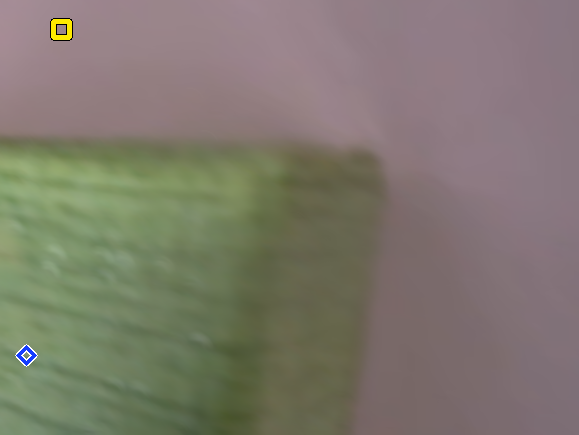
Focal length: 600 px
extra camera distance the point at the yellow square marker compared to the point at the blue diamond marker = 0.082 metres
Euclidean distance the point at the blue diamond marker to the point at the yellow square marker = 0.103 metres
